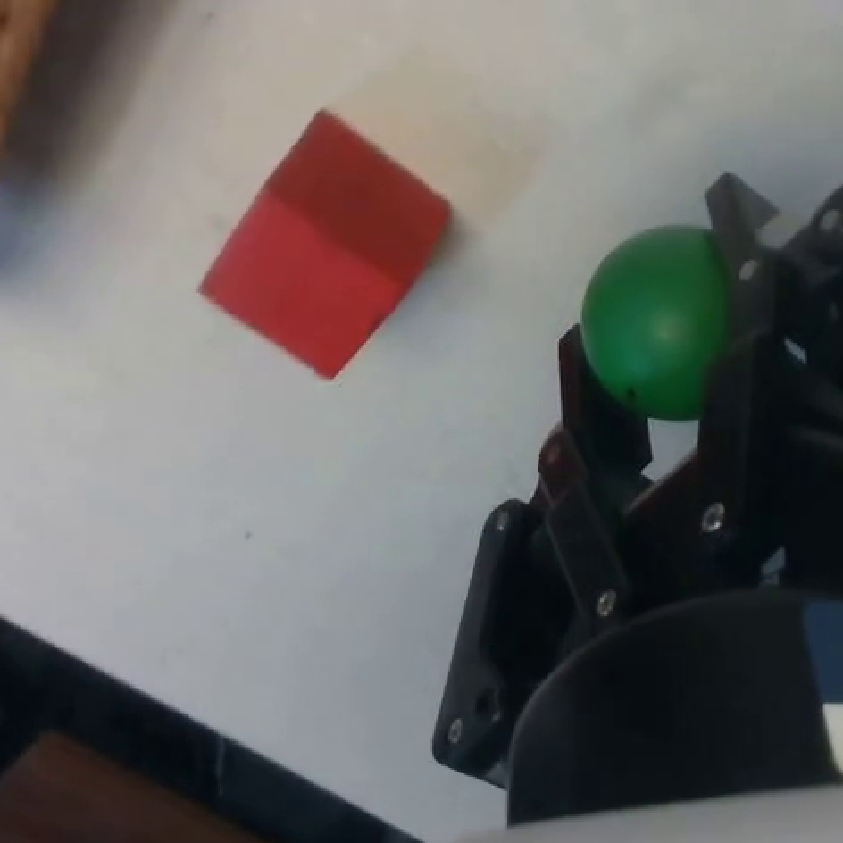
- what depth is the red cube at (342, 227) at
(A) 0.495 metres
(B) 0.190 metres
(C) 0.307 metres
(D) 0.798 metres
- (C) 0.307 metres
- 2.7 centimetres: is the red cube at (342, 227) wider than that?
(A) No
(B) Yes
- (B) Yes
